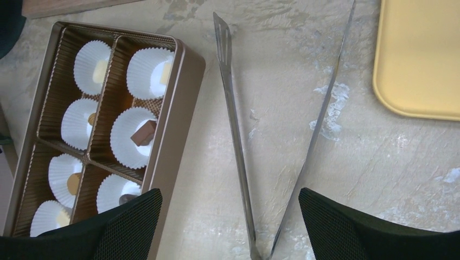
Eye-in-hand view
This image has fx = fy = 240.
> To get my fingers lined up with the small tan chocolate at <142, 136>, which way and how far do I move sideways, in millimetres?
That's 109 mm left.
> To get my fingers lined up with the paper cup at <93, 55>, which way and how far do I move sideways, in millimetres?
That's 188 mm left.
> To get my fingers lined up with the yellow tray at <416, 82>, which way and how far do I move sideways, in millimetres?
That's 172 mm right.
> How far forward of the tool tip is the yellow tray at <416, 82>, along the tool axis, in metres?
It's 0.104 m.
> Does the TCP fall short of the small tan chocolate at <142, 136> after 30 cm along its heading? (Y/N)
N
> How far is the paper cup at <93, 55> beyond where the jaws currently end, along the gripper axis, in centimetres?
22.8 cm.
